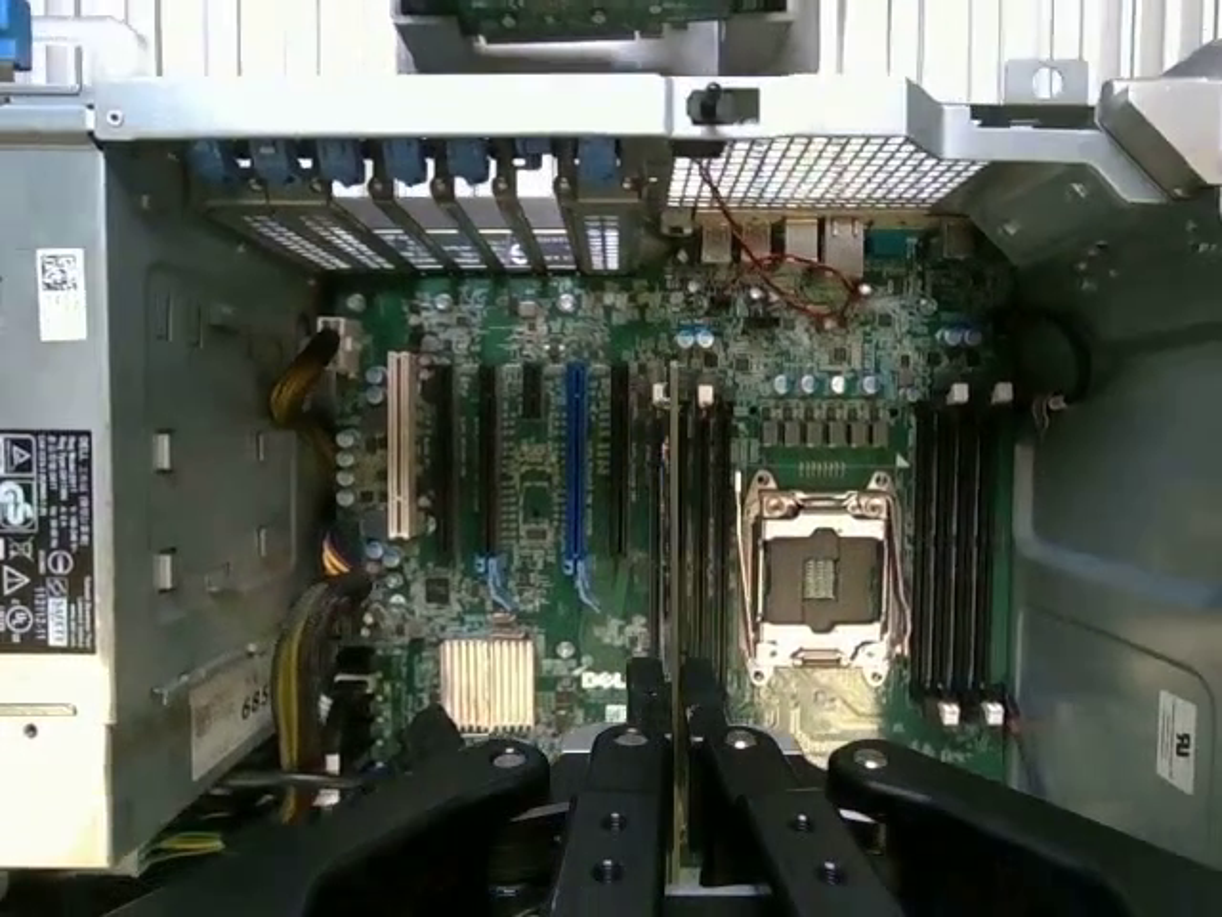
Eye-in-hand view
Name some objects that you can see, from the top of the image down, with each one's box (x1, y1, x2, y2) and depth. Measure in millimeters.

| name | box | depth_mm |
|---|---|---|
| blue plastic part | [577, 138, 621, 185] | 233 |
| blue plastic part | [514, 138, 552, 170] | 239 |
| blue plastic part | [317, 139, 365, 187] | 234 |
| blue plastic part | [447, 139, 491, 185] | 233 |
| blue plastic part | [382, 139, 428, 187] | 233 |
| blue plastic part | [250, 139, 304, 185] | 234 |
| blue plastic part | [187, 141, 241, 185] | 234 |
| green circuit board | [332, 231, 1008, 778] | 353 |
| blue plastic part | [563, 363, 590, 575] | 348 |
| silver CPU socket | [745, 472, 897, 686] | 357 |
| blue plastic part | [485, 556, 517, 613] | 357 |
| blue plastic part | [573, 560, 601, 611] | 348 |
| silver finned heatsink | [439, 638, 535, 734] | 356 |

